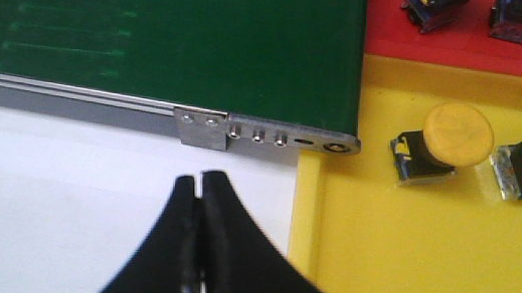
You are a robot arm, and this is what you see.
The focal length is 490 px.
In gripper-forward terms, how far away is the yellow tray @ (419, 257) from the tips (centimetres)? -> 16.8 centimetres in the pointing direction.
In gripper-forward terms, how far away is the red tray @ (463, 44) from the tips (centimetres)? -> 27.5 centimetres in the pointing direction.
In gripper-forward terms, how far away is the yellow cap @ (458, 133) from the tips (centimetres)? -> 15.7 centimetres in the pointing direction.
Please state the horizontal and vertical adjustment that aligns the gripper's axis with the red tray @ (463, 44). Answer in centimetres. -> Shift 20.1 centimetres to the right and 4.1 centimetres down.
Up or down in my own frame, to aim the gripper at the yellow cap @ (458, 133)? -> Move down.
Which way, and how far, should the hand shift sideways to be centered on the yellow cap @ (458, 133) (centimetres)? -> My estimate is 14.4 centimetres to the right.
